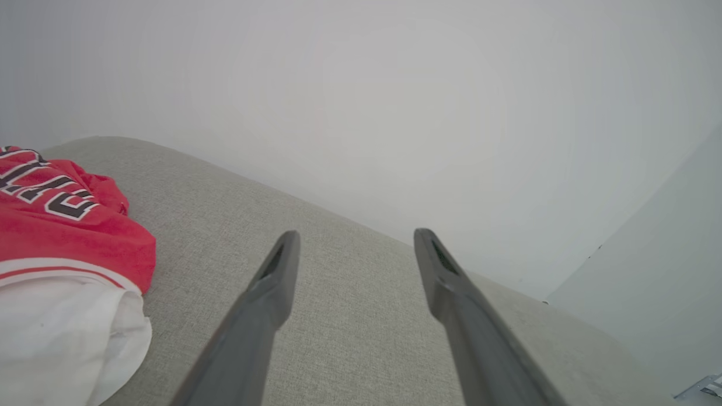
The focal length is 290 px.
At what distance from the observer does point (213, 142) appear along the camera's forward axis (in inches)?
21.95

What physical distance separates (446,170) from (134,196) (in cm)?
52.0

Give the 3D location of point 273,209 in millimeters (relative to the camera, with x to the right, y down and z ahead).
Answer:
(-119, 9, 388)

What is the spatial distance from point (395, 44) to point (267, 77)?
0.767 ft

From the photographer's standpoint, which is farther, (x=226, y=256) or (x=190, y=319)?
(x=226, y=256)

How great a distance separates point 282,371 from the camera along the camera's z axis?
0.218m

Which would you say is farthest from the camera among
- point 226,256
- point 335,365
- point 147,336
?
point 226,256

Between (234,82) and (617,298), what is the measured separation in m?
0.964

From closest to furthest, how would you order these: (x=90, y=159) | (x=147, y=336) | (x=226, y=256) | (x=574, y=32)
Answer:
(x=147, y=336), (x=226, y=256), (x=90, y=159), (x=574, y=32)

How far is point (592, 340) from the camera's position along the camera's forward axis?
43.5cm

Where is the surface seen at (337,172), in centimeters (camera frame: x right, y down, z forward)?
(-4.9, -6.4, 59.4)

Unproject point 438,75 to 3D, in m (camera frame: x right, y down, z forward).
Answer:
(0.140, -0.230, 0.509)

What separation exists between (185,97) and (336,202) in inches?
13.83

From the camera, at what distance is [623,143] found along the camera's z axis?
0.580 meters

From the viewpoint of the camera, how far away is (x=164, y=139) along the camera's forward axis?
552 mm

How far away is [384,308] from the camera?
30.7 centimetres

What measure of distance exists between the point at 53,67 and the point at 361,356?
2.380ft

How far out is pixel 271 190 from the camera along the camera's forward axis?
1.402ft

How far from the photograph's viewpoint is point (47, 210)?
18.3cm

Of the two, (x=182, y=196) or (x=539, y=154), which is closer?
(x=182, y=196)

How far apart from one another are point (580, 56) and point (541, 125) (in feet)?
0.441

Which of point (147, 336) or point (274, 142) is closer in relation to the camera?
point (147, 336)

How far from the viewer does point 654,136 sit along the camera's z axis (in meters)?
0.572
